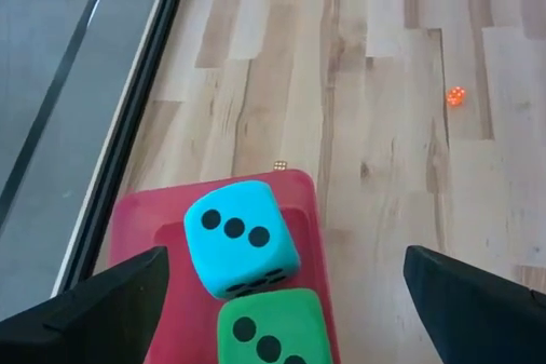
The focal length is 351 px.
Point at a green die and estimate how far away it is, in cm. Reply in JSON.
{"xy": [273, 338], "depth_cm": 24.3}
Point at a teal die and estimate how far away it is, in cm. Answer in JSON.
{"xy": [240, 237], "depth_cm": 27.5}
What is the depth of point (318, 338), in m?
0.24
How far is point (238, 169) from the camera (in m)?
0.39
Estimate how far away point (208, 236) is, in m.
0.28
